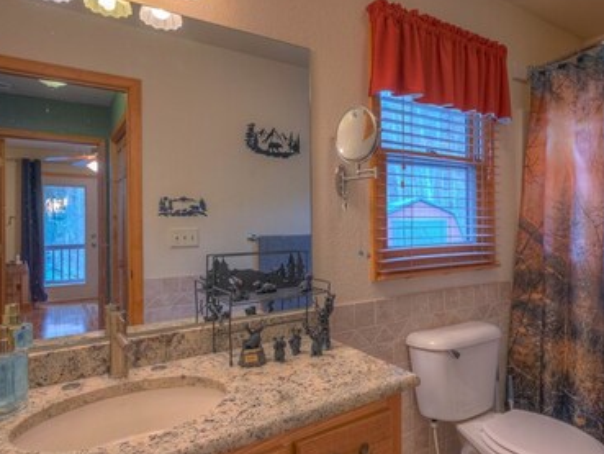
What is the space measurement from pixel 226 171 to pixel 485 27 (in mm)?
1458

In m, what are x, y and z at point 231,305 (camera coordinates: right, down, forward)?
(-0.20, 0.25, 1.33)

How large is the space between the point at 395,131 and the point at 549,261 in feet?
3.29

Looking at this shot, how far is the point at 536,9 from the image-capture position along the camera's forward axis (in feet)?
6.79

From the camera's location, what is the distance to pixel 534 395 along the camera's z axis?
188cm

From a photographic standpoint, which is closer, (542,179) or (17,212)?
(17,212)

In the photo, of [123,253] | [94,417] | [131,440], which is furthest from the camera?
[123,253]

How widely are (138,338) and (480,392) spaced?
4.44 feet

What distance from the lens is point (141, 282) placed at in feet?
4.36

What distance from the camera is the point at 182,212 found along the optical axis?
139cm

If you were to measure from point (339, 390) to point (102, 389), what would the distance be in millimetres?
576

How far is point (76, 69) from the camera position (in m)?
1.27

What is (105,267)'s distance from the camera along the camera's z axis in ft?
4.27

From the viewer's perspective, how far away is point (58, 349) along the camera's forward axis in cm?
116

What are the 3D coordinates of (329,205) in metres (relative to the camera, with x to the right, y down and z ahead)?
(0.12, -0.08, 1.56)

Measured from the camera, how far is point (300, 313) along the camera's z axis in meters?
1.47

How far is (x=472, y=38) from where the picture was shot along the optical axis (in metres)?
1.82

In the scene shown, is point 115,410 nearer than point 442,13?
Yes

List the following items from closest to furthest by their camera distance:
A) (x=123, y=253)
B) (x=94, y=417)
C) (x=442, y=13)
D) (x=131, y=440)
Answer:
(x=131, y=440) → (x=94, y=417) → (x=123, y=253) → (x=442, y=13)

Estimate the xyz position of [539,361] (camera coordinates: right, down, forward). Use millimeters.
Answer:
(1181, 667, 1880)

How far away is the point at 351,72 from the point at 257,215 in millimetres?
666

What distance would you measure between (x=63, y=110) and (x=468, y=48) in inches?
61.2
